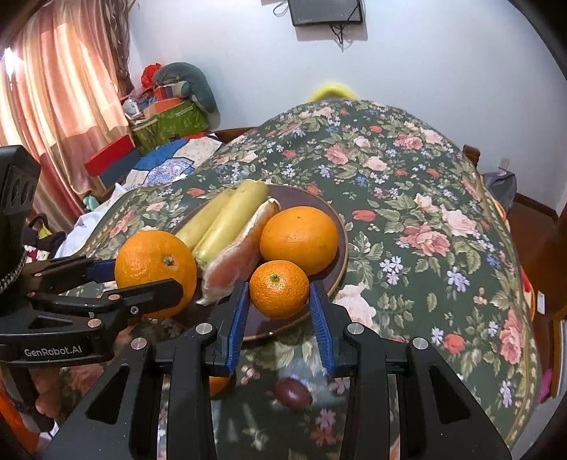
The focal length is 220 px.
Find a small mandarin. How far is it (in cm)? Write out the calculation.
Location: (279, 288)
Opposite edges: (249, 289), (309, 289)
Size in the image = 309 - 249 = 60 px
Physical size: about 3.1 cm
Depth = focal length * physical size / size in the image = 220 * 3.1 / 60 = 11.4 cm
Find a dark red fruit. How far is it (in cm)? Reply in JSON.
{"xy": [294, 391], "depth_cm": 11.0}
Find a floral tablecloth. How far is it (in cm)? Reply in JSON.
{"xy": [425, 212], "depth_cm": 22.7}
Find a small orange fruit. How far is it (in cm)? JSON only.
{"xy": [218, 384], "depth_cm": 11.2}
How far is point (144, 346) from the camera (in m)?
0.061
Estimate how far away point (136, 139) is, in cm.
134.1
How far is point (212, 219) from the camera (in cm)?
21.6
